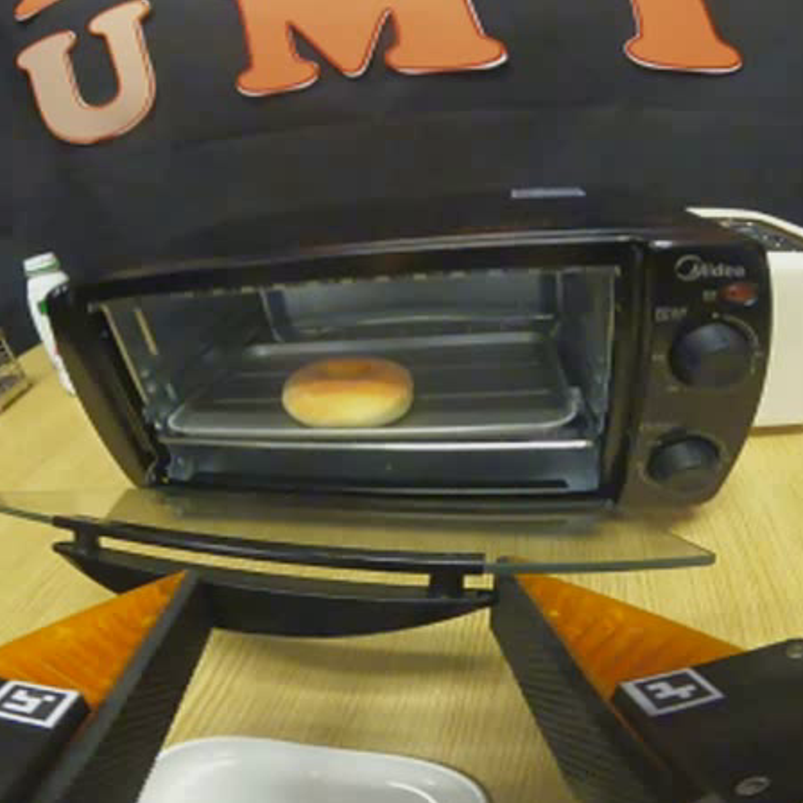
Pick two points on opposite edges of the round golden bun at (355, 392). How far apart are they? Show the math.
True span ~ 7.3 cm
Opposite edges: (282, 392), (413, 392)
Span in pixels = 413 - 282 = 131 px
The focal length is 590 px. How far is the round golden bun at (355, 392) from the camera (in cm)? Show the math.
Depth = focal length * true span / span in pixels = 590 * 7.3 / 131 = 32.9 cm
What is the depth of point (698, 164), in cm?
72.4
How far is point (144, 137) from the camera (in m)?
0.929
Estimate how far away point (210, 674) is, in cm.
25.2
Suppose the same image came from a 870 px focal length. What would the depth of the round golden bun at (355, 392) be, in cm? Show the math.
Depth = focal length * true span / span in pixels = 870 * 7.3 / 131 = 48.5 cm
